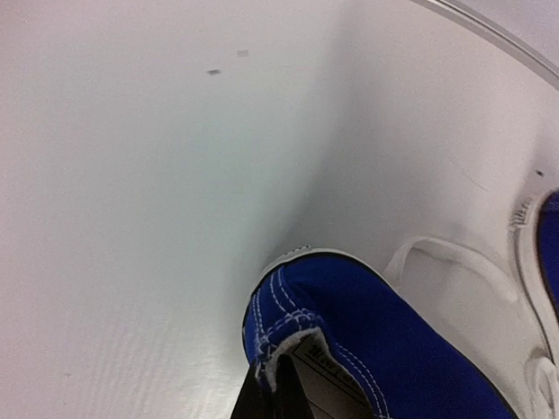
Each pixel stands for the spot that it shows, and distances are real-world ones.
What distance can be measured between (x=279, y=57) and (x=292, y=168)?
7.0cm

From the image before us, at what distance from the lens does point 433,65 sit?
167mm

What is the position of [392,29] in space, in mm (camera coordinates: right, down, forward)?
(75, -118, 171)

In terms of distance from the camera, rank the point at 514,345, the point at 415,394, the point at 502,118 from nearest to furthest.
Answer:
the point at 415,394 < the point at 514,345 < the point at 502,118

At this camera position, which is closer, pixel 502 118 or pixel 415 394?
pixel 415 394

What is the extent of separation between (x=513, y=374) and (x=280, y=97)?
0.222 m

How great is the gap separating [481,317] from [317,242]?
107mm

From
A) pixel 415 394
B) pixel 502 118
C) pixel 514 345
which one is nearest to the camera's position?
pixel 415 394

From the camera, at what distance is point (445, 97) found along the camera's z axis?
0.163m

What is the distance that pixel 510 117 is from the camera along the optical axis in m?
0.161

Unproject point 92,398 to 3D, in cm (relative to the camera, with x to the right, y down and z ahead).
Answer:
(-11.4, 11.7, 14.2)

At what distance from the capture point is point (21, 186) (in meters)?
0.162

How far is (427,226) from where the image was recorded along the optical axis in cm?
15.3

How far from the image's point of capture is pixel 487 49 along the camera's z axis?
0.556 ft

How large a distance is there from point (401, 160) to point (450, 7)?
144mm

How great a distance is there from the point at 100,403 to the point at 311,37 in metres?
0.260

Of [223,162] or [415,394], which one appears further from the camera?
[223,162]

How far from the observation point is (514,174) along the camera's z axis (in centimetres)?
15.5

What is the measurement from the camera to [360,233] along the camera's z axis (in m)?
0.153

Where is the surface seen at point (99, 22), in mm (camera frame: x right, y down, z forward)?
(-137, -145, 180)

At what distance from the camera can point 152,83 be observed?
0.554ft

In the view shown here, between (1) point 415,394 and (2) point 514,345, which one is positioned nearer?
(1) point 415,394

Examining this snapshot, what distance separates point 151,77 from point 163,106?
0.97 inches
